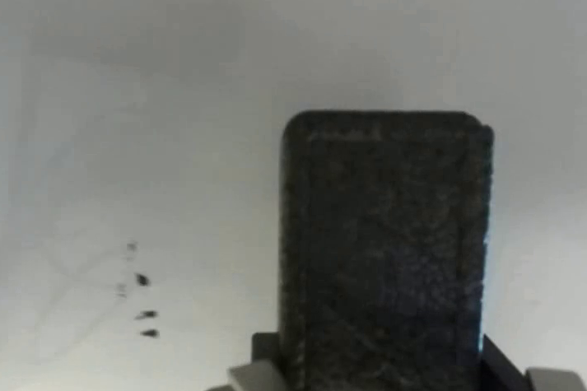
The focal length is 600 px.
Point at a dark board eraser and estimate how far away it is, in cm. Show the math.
Location: (382, 222)
Edges: (279, 302), (481, 309)
Size in pixels = sqrt((481 - 279)**2 + (309 - 302)**2) = 202 px
Actual size ~ 4.8 cm
Distance = focal length * actual size / size in pixels = 600 * 4.8 / 202 = 14.3 cm
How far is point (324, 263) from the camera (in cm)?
14.1
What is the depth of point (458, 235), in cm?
14.1
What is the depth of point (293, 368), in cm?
14.6
